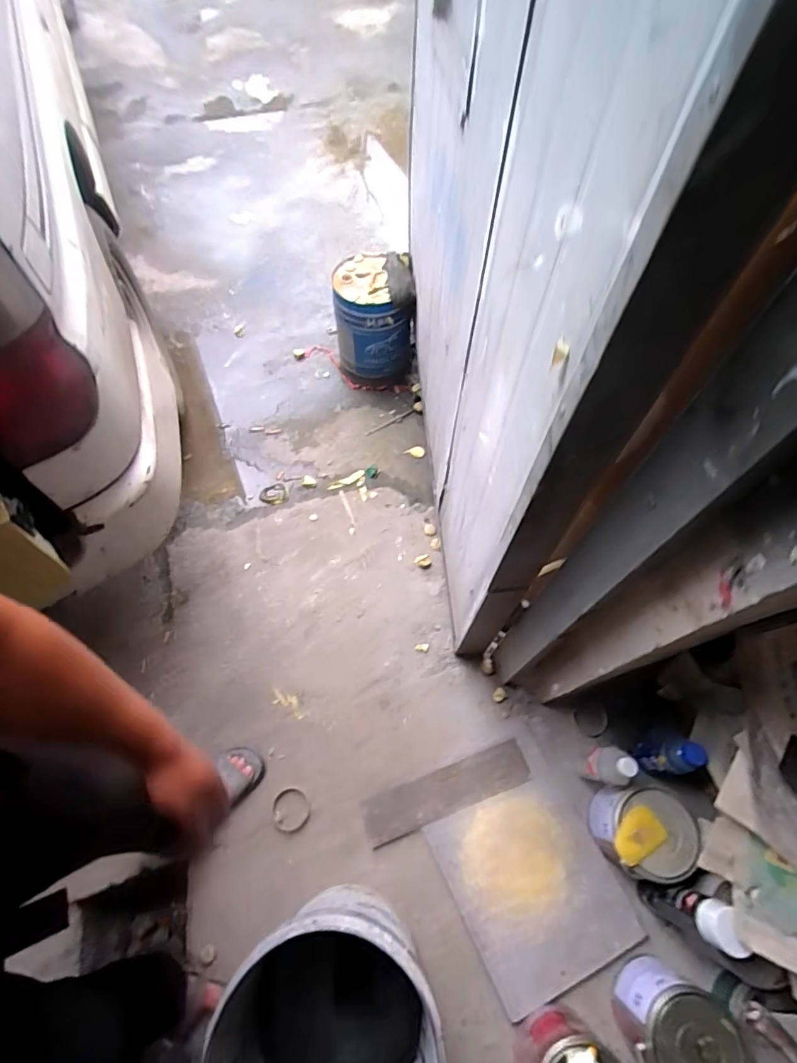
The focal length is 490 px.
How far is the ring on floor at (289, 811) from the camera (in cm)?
105.0
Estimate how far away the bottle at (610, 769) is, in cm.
100.3
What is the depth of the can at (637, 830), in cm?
96.9
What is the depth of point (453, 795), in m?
1.057
